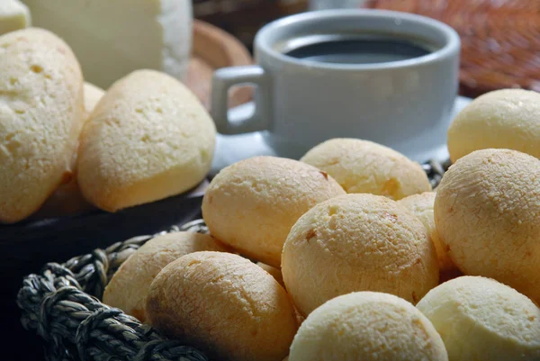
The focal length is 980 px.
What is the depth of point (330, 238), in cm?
28.8
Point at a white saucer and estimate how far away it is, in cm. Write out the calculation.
Pixel: (261, 148)
Edges: (216, 145), (470, 102)
Span in the image = sqrt((470 - 216)**2 + (145 - 102)**2) = 258 px
Physical span ~ 11.4 cm
Distance = focal length * physical span / span in the image = 980 * 11.4 / 258 = 43.3 cm
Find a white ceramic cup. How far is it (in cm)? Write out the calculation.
Pixel: (345, 86)
Edges: (211, 97), (456, 77)
Span in the image = sqrt((456 - 211)**2 + (97 - 77)**2) = 246 px
Physical span ~ 10.5 cm
Distance = focal length * physical span / span in the image = 980 * 10.5 / 246 = 41.8 cm
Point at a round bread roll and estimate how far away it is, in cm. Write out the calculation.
Pixel: (357, 251)
Edges: (282, 257), (433, 246)
Span in the image = sqrt((433 - 282)**2 + (257 - 246)**2) = 151 px
Physical span ~ 4.4 cm
Distance = focal length * physical span / span in the image = 980 * 4.4 / 151 = 28.6 cm
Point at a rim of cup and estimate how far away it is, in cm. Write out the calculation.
Pixel: (358, 14)
Edges: (256, 36), (459, 40)
Span in the image = sqrt((459 - 256)**2 + (40 - 36)**2) = 203 px
Physical span ~ 9.3 cm
Distance = focal length * physical span / span in the image = 980 * 9.3 / 203 = 44.9 cm
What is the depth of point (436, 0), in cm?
56.2
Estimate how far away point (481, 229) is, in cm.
28.8
